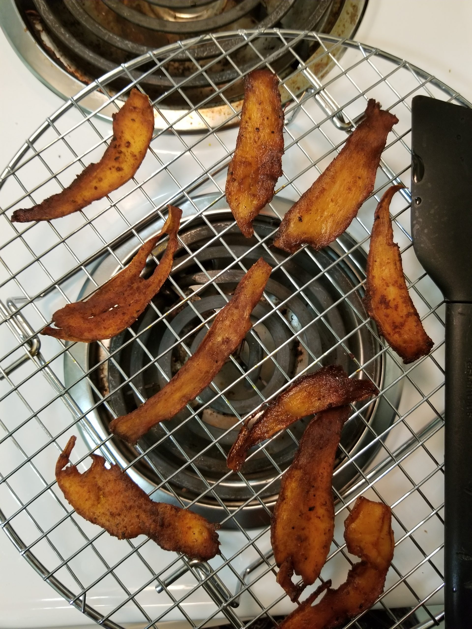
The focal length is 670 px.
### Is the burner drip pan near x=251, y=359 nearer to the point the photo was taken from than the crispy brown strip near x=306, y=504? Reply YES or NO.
NO

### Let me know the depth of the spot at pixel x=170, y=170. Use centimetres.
Somewhere near 39.3 centimetres.

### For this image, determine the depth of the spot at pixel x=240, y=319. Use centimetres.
Roughly 36.5 centimetres.

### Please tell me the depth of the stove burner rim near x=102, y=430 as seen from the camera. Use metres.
Close to 0.376 metres.

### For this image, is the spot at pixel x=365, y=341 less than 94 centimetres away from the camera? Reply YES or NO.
YES

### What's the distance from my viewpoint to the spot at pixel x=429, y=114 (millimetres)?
The spot at pixel x=429, y=114 sits about 357 millimetres away.

